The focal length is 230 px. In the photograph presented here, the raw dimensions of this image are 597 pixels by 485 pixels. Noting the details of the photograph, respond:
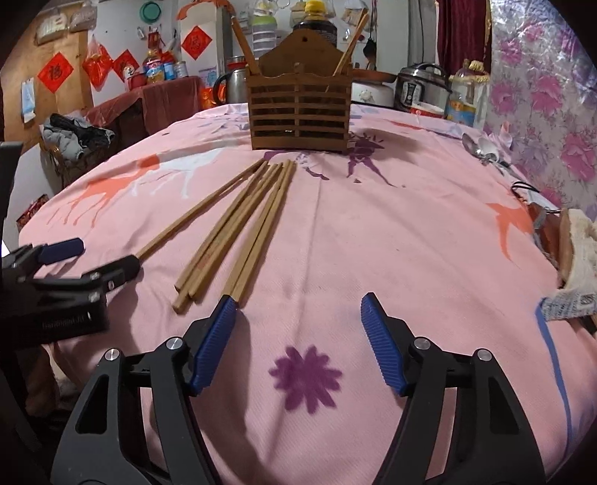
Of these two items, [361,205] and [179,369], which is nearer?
[179,369]

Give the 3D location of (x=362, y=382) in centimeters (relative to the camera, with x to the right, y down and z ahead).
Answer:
(3.0, 6.6, 8.8)

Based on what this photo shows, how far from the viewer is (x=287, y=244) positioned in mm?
163

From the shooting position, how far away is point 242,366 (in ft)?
0.310

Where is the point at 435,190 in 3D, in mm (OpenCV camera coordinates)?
(154, -55, 222)

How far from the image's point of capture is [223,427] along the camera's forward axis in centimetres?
6.9

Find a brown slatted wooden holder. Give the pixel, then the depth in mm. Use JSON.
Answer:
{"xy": [300, 108], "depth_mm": 278}

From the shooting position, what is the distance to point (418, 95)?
695 mm

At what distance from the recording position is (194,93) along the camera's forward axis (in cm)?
170.1

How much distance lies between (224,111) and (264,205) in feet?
1.991

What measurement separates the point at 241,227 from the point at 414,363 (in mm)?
152

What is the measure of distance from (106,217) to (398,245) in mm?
303

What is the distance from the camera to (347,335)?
0.108 m

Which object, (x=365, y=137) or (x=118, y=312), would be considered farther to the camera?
(x=365, y=137)

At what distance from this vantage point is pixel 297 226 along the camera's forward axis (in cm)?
17.8

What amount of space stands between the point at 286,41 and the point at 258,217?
11.51 inches

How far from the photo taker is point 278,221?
184mm

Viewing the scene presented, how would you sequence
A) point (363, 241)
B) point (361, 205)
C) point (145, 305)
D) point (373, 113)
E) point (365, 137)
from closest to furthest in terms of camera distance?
1. point (145, 305)
2. point (363, 241)
3. point (361, 205)
4. point (365, 137)
5. point (373, 113)
